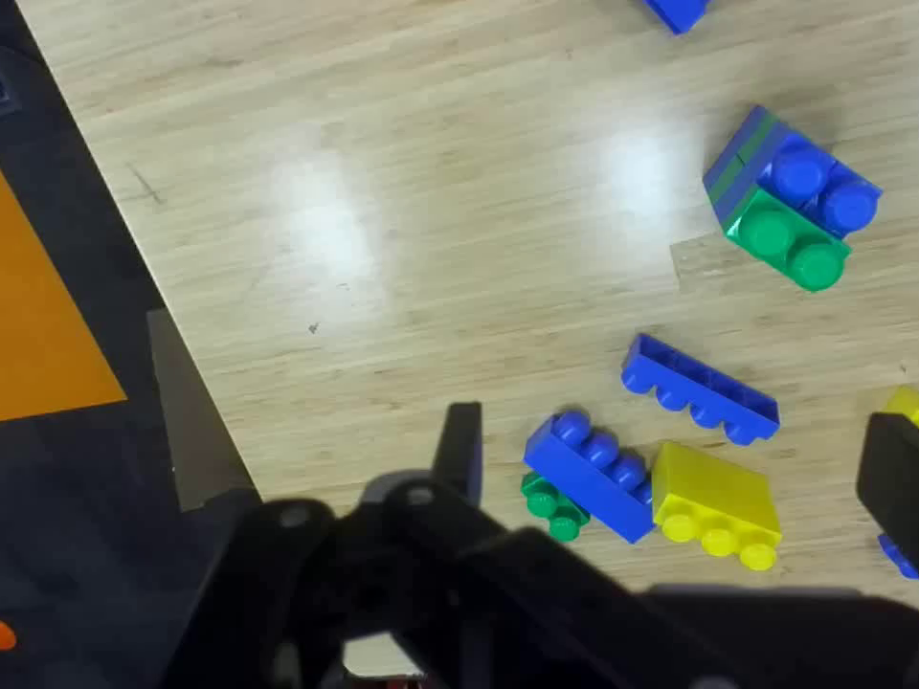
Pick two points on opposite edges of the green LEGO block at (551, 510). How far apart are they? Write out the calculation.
True size ≈ 6.3 cm
Endpoints: (521, 486), (578, 531)
Size in pixels = sqrt((578 - 521)^2 + (531 - 486)^2) = 73 px
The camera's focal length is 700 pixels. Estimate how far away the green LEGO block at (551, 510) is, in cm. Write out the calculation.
Depth = focal length * true size / size in pixels = 700 * 6.3 / 73 = 60.4 cm
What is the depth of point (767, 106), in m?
0.48
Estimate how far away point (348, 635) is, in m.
0.11
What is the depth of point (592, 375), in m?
0.59
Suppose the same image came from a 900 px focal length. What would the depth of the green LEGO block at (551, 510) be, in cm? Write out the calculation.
Depth = focal length * true size / size in pixels = 900 * 6.3 / 73 = 77.7 cm
